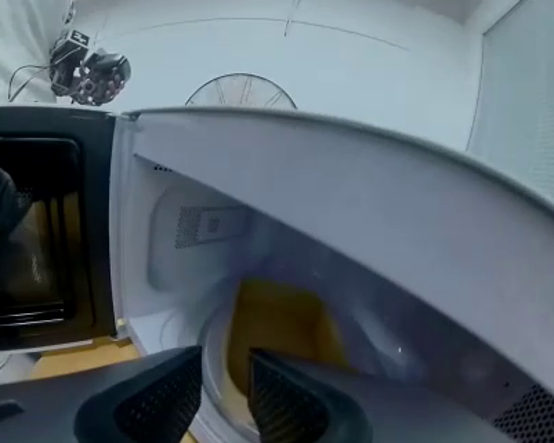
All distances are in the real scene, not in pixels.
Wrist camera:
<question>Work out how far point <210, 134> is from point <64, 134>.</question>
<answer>11.6 centimetres.</answer>
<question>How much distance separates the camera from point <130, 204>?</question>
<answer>13.7 centimetres.</answer>
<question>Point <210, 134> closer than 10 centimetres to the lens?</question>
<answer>Yes.</answer>
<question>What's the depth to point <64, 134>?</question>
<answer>9.1 centimetres.</answer>
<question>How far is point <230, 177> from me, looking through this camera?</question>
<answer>7.7 centimetres.</answer>
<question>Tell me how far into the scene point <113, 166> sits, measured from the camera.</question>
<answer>12.3 centimetres.</answer>
